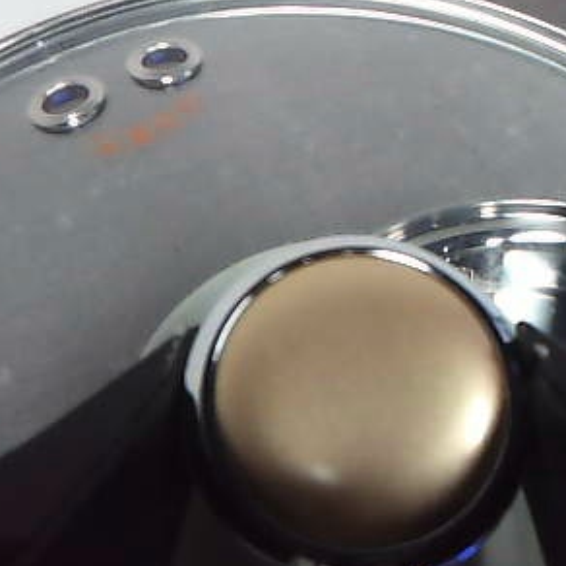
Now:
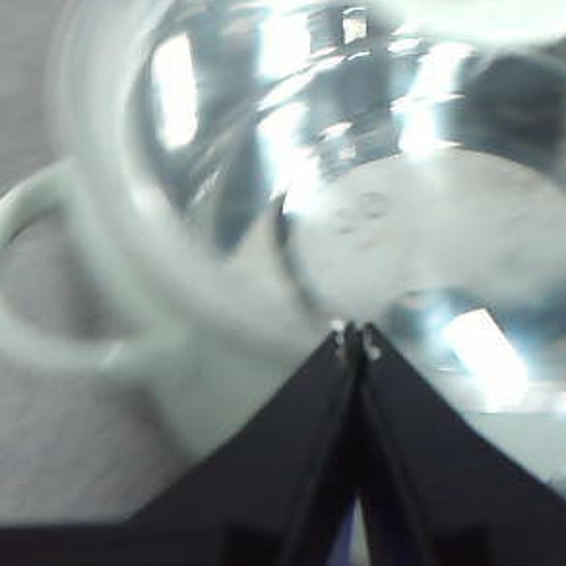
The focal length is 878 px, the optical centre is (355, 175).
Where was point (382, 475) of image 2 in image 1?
on the gripper
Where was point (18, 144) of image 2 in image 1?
hidden
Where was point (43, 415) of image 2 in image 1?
out of view
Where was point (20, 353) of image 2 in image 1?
out of view
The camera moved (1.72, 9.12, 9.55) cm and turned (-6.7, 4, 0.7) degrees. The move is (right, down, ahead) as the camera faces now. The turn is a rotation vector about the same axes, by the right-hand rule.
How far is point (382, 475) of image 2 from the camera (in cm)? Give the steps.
Same point in image 1: it moves with the camera, so can't triangulate
Estimated depth ≈ 9.7 cm
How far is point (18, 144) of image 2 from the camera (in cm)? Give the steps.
Same point in image 1: hidden, so can't triangulate
Estimated depth ≈ 43.2 cm
